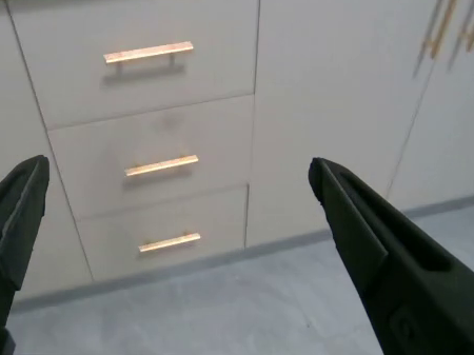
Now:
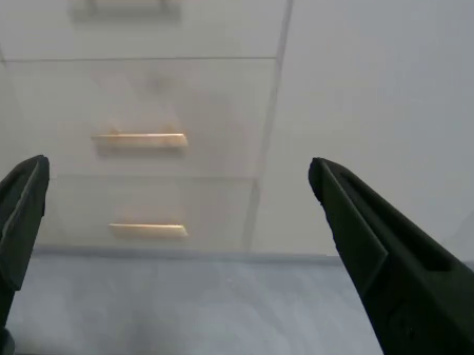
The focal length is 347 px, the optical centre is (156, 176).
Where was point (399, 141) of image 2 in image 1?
[335, 132]
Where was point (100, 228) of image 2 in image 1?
[125, 256]
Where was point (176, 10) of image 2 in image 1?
[183, 68]
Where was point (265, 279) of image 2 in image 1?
[261, 265]
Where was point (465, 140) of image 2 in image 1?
[371, 123]
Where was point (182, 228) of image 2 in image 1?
[198, 234]
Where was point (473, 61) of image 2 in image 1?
[364, 73]
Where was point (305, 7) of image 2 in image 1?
[266, 55]
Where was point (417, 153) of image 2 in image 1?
[346, 138]
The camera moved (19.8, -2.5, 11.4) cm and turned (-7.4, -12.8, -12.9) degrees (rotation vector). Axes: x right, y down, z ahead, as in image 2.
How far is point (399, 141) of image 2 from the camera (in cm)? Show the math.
Match in image 1: (335, 132)
Lens distortion: small
With the camera's turn undone = (335, 132) rotated by (7.4, 12.8, 12.9) degrees = (465, 134)
Disparity in x = 465 - 399 = 66 px
Pixels from centre = 465 - 156 = 309 px
Depth = (focal length * move right - pixels from centre * move ahead) / disparity = (347 * 19.8 - 309 * 11.4) / 66 = (6870.6 - 3522.6) / 66 = 3348 / 66 = 50.7 cm
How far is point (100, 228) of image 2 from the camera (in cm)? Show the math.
Match in image 1: (125, 256)
Lens distortion: small
With the camera's turn undone = (125, 256) rotated by (7.4, 12.8, 12.9) degrees = (190, 210)
Disparity in x = 190 - 100 = 90 px
Pixels from centre = 190 - 156 = 34 px
Depth = (focal length * move right - pixels from centre * move ahead) / disparity = (347 * 19.8 - 34 * 11.4) / 90 = (6870.6 - 387.6) / 90 = 6483 / 90 = 72.0 cm
